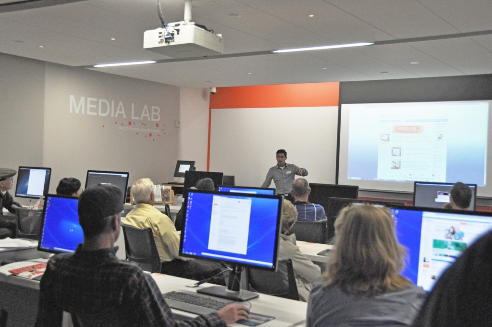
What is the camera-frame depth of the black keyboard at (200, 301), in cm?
237.9
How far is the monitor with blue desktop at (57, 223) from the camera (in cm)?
305.7
